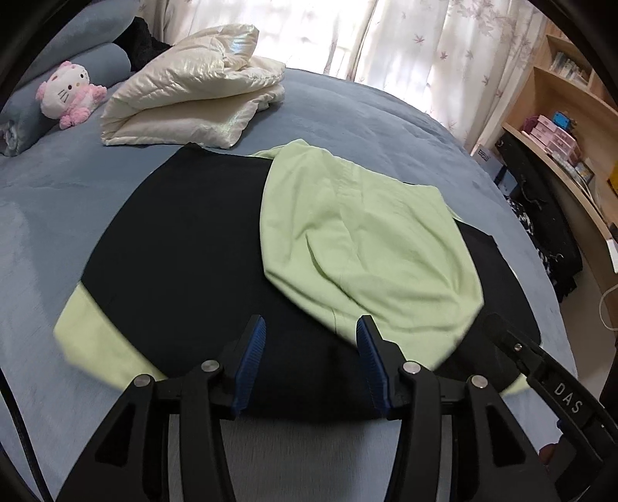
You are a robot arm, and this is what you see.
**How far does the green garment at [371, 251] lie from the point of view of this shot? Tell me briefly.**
Roughly 8.4 inches.

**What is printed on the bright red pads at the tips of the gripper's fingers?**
The pads at the tips of the gripper's fingers are dark blue rather than bright red, and no print is visible on them.

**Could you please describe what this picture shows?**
The picture shows a two-fingered gripper in front of a piece of black and pale green fabric lying on a bed, with other soft items, patterned curtains and wooden shelving in the background.

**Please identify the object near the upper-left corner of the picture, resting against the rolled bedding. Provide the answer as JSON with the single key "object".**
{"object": "plush toy"}

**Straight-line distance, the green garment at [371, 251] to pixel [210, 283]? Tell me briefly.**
Approximately 5.5 inches.

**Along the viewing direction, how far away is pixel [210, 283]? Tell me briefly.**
The camera is 6.4 inches from pixel [210, 283].

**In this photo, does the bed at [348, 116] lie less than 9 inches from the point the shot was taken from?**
No.

